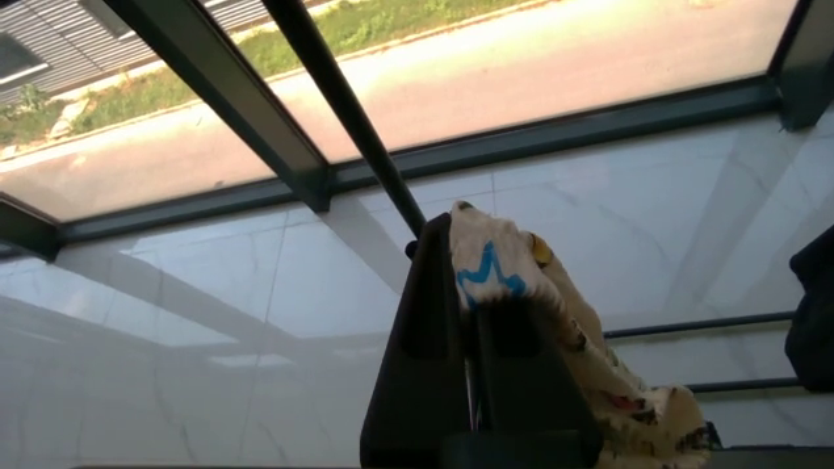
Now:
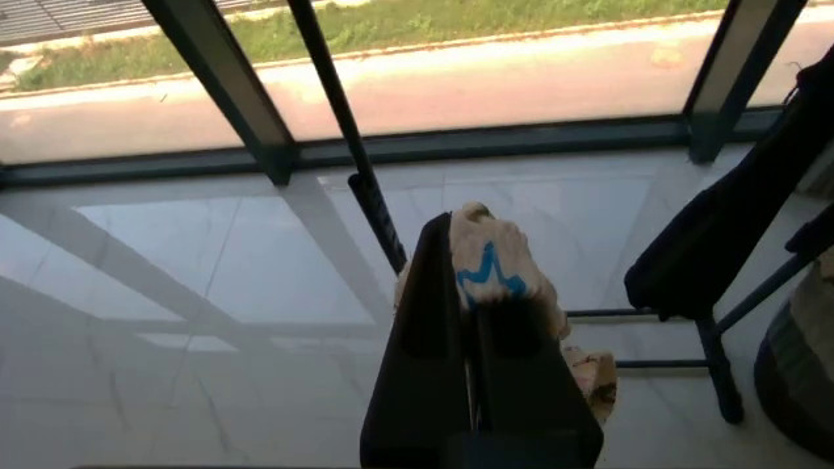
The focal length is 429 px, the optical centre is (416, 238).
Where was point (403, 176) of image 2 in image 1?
[450, 187]
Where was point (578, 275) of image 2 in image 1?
[660, 281]
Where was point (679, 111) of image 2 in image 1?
[764, 70]
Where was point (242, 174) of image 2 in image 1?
[280, 204]
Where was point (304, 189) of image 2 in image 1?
[346, 213]
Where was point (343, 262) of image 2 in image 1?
[397, 288]
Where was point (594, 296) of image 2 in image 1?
[682, 304]
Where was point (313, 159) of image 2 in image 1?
[351, 181]
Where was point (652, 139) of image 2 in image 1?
[730, 111]
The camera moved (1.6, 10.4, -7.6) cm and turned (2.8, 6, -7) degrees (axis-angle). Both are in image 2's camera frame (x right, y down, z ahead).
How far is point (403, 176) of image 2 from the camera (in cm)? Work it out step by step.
In image 1: (450, 187)
Lens distortion: small
Without the rotation = (450, 187) rotated by (-2.8, -6, 7) degrees = (410, 210)
Disparity in y = 210 - 176 = 34 px
Pixels from centre = 210 - 238 = -28 px
Depth = (focal length * move down - pixels from centre * move ahead) / disparity = (429 * 10.4 - (-28) * (-7.6)) / 34 = (4461.6 - 212.8) / 34 = 4248.8 / 34 = 125.0 cm
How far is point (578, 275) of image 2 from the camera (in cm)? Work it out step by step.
In image 1: (660, 281)
Lens distortion: small
Without the rotation = (660, 281) rotated by (-2.8, -6, 7) degrees = (597, 325)
Disparity in y = 325 - 275 = 50 px
Pixels from centre = 325 - 238 = 87 px
Depth = (focal length * move down - pixels from centre * move ahead) / disparity = (429 * 10.4 - 87 * (-7.6)) / 50 = (4461.6 - (-661.2)) / 50 = 5122.8 / 50 = 102.5 cm
